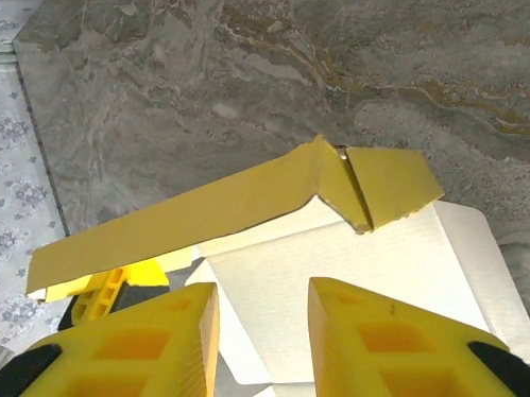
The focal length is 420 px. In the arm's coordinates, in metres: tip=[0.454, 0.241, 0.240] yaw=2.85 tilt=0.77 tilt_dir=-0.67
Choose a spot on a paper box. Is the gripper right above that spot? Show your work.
Paper box: at (356, 216)
Spot straight below the gripper: (500, 149)
Gap right in the image ≈ -0.008 m
Gap up in the image ≈ 0.002 m
Image right, in the arm's axes = (cos(yaw), sin(yaw)) = (cos(2.85), sin(2.85)) = (-0.958, 0.287)
Image up, in the arm's axes = (-sin(yaw), cos(yaw)) = (-0.287, -0.958)
Move = gap right × image right + gap up × image up = -0.008 × (-0.958, 0.287) + 0.002 × (-0.287, -0.958) = (0.007, -0.004) m
New position = tip + move = (0.454, 0.241) + (0.007, -0.004) = (0.461, 0.237) m
Length of the move = √(0.007² + (-0.004)²) = 0.008 m
Lined up (within 0.02 m)? 0.008 < 0.02, so yes
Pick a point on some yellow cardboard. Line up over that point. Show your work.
Yellow cardboard: at (165, 231)
Spot straight below the gripper: (500, 149)
Gap right in the image ≈ -0.084 m
Gap up in the image ≈ -0.016 m
Image right, in the arm's axes = (cos(yaw), sin(yaw)) = (cos(2.85), sin(2.85)) = (-0.958, 0.287)
Image up, in the arm's axes = (-sin(yaw), cos(yaw)) = (-0.287, -0.958)
Move = gap right × image right + gap up × image up = -0.084 × (-0.958, 0.287) + (-0.016) × (-0.287, -0.958) = (0.085, -0.009) m
New position = tip + move = (0.454, 0.241) + (0.085, -0.009) = (0.539, 0.232) m
Length of the move = √(0.085² + (-0.009)²) = 0.085 m
Lined up already (within 0.02 m)? 0.085 ≥ 0.02, so no
